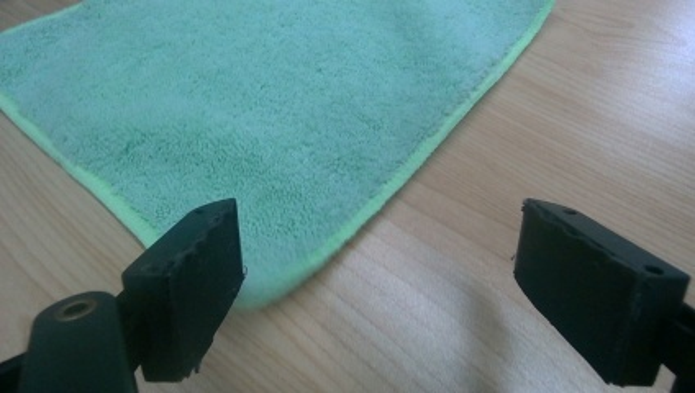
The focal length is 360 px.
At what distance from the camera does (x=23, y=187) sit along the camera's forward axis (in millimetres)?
159

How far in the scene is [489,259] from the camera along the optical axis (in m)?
0.13

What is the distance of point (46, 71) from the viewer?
19.7 cm

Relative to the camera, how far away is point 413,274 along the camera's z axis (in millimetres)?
126

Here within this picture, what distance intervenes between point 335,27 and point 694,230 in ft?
0.62

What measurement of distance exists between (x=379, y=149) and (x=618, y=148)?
100 mm

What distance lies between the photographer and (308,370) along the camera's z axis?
11.2cm

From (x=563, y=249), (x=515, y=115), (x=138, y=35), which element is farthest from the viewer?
(x=138, y=35)

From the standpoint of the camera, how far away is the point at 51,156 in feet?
0.55

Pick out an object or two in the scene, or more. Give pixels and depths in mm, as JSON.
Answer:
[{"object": "cloth", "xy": [271, 105], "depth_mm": 174}]

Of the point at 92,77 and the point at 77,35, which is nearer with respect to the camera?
the point at 92,77

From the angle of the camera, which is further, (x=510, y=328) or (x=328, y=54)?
(x=328, y=54)

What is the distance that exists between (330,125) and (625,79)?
14.3 cm

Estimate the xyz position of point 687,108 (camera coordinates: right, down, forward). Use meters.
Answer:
(0.151, -0.039, 0.157)

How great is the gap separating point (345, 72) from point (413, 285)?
0.378 ft

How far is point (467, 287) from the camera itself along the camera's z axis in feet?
0.40

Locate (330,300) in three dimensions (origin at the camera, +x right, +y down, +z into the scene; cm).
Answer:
(-0.6, 3.6, 12.3)

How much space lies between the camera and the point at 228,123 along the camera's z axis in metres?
0.16
